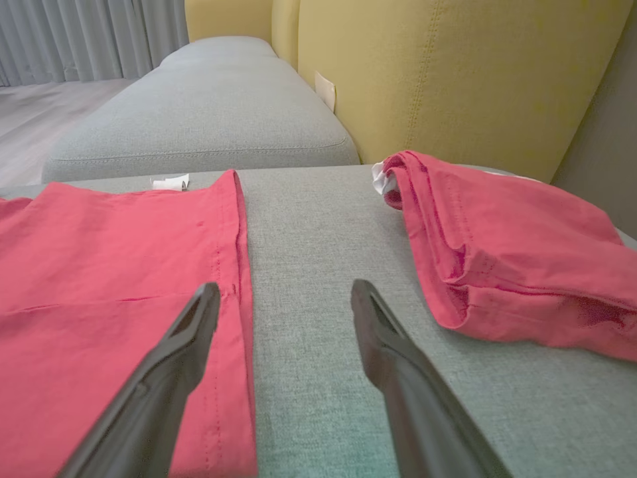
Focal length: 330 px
**Question:** The surface at (x=159, y=19) from the surface at (x=294, y=296), distance? Report lengths in cm. Leave out the unit.
**Answer:** 380.1

**Question:** what depth is the surface at (x=20, y=391) at
Report lengths in cm. Leave out the unit.
**Answer:** 11.6

**Question:** Hey, which is nearer the camera, the surface at (x=288, y=214) or the surface at (x=569, y=344)?
**Answer:** surface at (x=569, y=344)

**Question:** Who's farther from the camera here, the surface at (x=109, y=241) or the surface at (x=553, y=42)?
**Answer:** surface at (x=553, y=42)

**Question:** Tell me if the surface at (x=294, y=296) is nearer to the camera than 40 centimeters. True or false?
**Answer:** True.

